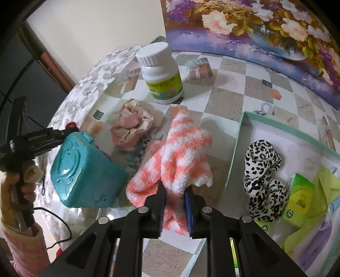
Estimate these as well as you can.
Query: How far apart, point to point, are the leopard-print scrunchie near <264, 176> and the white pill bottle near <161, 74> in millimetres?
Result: They're about 185 millimetres apart.
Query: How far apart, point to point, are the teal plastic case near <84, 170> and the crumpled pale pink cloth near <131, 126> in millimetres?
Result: They're about 108 millimetres apart.
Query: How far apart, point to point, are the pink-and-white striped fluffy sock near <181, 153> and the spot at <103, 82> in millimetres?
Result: They're about 380 millimetres apart.
